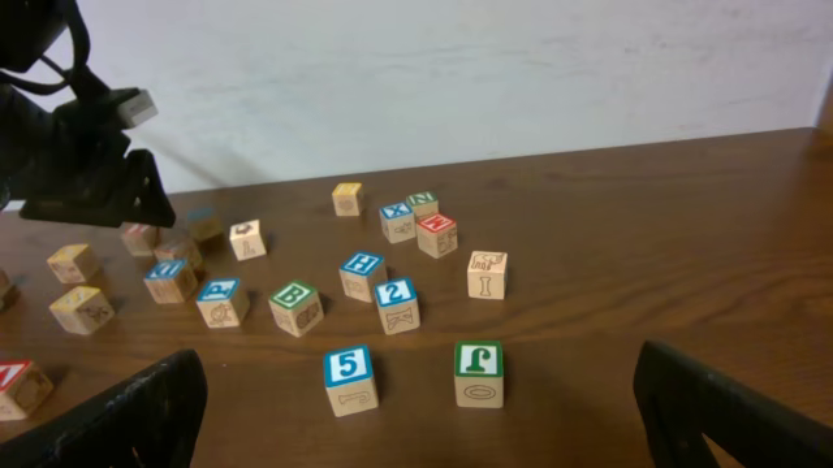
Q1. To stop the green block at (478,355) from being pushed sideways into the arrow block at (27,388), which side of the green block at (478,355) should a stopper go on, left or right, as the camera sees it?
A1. Left.

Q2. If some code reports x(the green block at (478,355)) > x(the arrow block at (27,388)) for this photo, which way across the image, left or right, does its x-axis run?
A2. Right.

